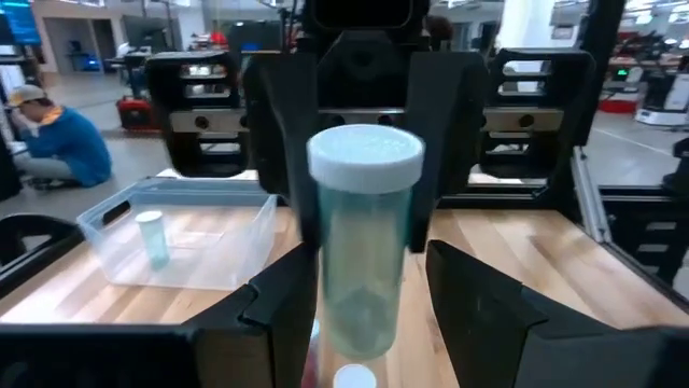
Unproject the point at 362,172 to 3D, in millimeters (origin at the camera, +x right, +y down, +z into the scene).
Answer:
(4, -5, 80)

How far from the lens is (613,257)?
0.471 metres

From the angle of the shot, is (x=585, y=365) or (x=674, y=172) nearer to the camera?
(x=585, y=365)

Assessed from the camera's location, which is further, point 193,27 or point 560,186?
point 193,27

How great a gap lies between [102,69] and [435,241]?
587.6 centimetres

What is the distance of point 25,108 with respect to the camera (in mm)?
2573

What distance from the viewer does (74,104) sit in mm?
4484

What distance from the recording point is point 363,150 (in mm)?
84

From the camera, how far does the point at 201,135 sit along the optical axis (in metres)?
0.158

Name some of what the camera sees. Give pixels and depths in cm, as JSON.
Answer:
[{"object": "white cap", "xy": [366, 160], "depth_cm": 8.0}]

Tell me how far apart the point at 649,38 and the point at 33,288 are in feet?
20.571

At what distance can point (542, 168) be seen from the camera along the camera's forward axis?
15.5cm

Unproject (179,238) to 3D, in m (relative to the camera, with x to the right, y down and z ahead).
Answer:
(-0.242, 0.061, 0.502)

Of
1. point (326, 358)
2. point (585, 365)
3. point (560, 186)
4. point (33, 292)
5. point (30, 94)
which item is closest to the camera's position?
point (585, 365)

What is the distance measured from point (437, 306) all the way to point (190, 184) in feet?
1.973

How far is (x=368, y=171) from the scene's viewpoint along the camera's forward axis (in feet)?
0.261

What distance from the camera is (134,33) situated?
440.0cm

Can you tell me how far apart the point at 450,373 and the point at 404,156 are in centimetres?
28.3
